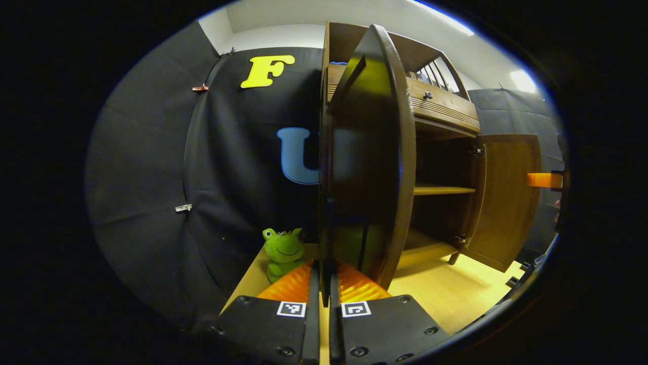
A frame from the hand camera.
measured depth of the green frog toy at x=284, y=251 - 45.0 centimetres
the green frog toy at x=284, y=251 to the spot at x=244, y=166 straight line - 49.7 centimetres
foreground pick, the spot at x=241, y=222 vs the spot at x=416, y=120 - The spot at x=416, y=120
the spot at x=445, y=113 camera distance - 33.0 centimetres
